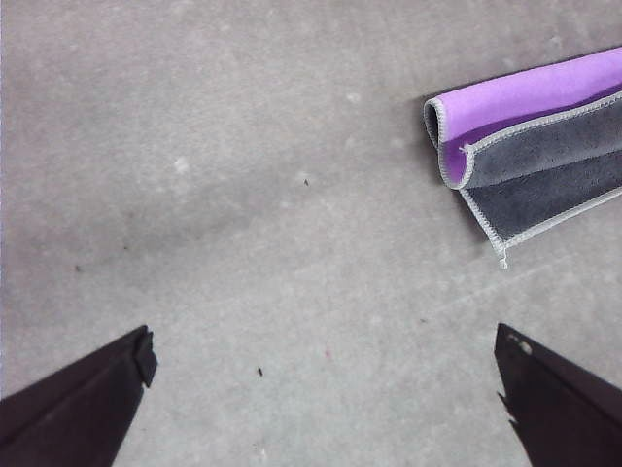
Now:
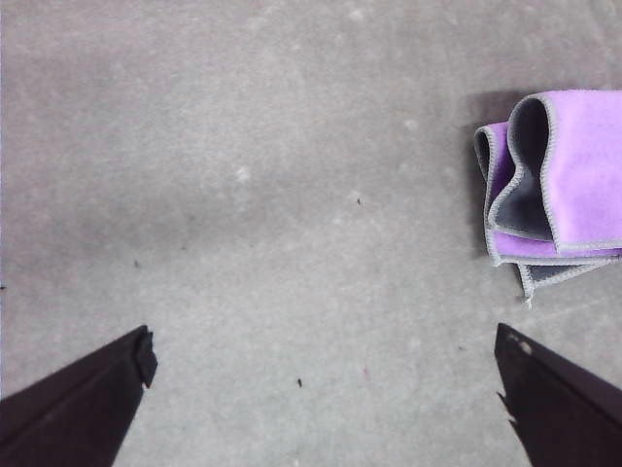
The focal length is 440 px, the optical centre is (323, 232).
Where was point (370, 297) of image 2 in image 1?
[326, 278]
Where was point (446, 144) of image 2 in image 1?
[392, 115]
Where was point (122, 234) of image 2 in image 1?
[60, 239]
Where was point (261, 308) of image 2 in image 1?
[214, 301]
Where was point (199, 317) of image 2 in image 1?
[149, 316]
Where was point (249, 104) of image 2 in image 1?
[181, 92]
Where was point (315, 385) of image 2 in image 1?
[276, 373]
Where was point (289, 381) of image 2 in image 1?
[249, 372]
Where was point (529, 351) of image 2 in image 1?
on the gripper
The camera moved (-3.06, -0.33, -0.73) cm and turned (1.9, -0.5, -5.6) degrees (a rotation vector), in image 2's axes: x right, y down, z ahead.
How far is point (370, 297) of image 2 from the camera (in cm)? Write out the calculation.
Match in image 1: (326, 278)
Lens distortion: small
Corrected for the turn = (326, 278) rotated by (-1.9, 0.5, 5.6) degrees = (325, 293)
Parallax in x = 325 − 370 = -45 px
Pixels from centre = 325 − 323 = 2 px
Depth = (focal length × move right − pixels from centre × move ahead) ÷ parallax = (440 × (-3.06) − 2 × (-0.73)) ÷ (-45) = (-1346.4 − (-1.46)) ÷ (-45) = -1344.94 ÷ (-45) = 29.9 cm
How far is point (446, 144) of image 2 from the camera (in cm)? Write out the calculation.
Match in image 1: (392, 115)
Lens distortion: small
Corrected for the turn = (392, 115) rotated by (-1.9, 0.5, 5.6) degrees = (406, 138)
Parallax in x = 406 − 446 = -40 px
Pixels from centre = 406 − 323 = 83 px
Depth = (focal length × move right − pixels from centre × move ahead) ÷ parallax = (440 × (-3.06) − 83 × (-0.73)) ÷ (-40) = (-1346.4 − (-60.59)) ÷ (-40) = -1285.81 ÷ (-40) = 32.1 cm
